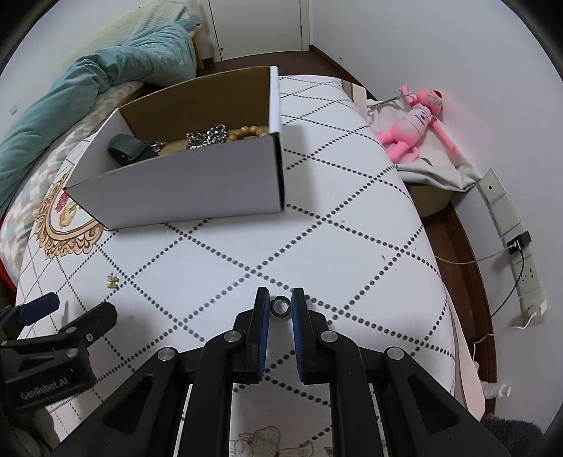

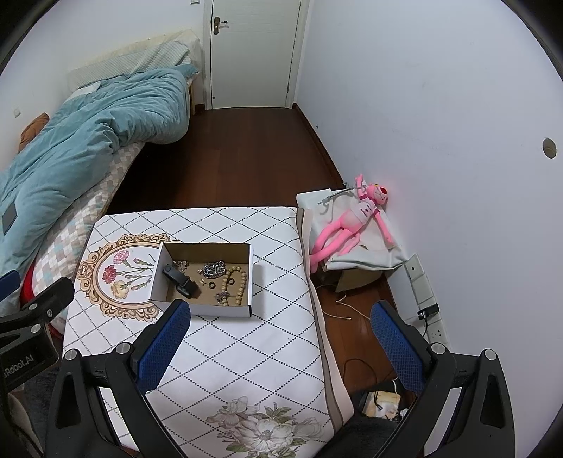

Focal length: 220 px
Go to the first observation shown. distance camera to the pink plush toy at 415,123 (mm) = 496
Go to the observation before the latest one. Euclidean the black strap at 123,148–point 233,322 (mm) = 174
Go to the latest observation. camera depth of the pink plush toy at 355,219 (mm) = 835
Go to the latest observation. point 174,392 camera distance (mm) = 280
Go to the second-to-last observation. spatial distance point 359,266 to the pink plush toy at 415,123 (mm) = 630
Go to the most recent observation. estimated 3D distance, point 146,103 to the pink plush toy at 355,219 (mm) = 1179
